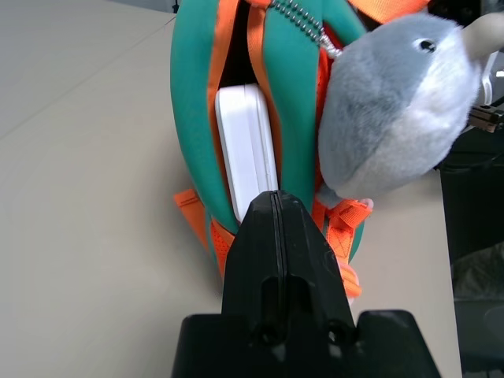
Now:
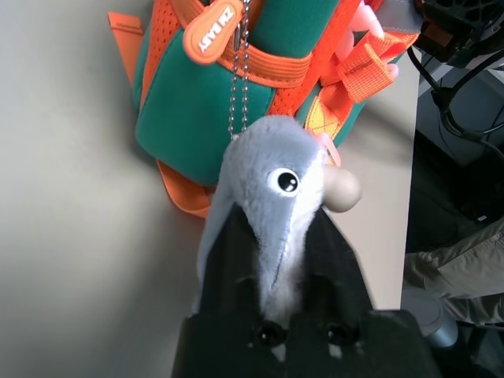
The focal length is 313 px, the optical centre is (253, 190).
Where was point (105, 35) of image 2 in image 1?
[178, 218]
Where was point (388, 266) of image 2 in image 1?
[433, 316]
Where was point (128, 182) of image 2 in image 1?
hidden
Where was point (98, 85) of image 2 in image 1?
[186, 260]
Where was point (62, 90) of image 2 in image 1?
[169, 275]
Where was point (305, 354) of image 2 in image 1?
on the gripper
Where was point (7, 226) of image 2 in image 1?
out of view
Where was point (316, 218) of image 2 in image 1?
on the gripper
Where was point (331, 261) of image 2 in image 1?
on the gripper
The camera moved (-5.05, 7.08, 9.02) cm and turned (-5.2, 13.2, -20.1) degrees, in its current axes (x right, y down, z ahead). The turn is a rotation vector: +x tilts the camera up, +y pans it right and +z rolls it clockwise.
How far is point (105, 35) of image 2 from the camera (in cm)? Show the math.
Match in image 1: (178, 218)
Lens distortion: small
Corrected for the turn = (178, 218) rotated by (5.2, -13.2, 20.1) degrees = (97, 148)
Shift in y = 148 - 35 = 113 px
Pixels from centre = 148 - 190 = -42 px
Depth = (focal length * move down - pixels from centre * move ahead) / shift = (313 * 7.08 - (-42) * 9.02) / 113 = (2216.04 - (-378.84)) / 113 = 2594.88 / 113 = 23.0 cm
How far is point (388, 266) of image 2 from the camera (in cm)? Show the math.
Match in image 1: (433, 316)
Lens distortion: small
Corrected for the turn = (433, 316) rotated by (5.2, -13.2, 20.1) degrees = (302, 312)
Shift in x = 302 - 388 = -86 px
Pixels from centre = 302 - 253 = 49 px
Depth = (focal length * move right - pixels from centre * move ahead) / shift = (313 * (-5.05) - 49 * 9.02) / (-86) = (-1580.65 - 441.98) / (-86) = -2022.63 / (-86) = 23.5 cm
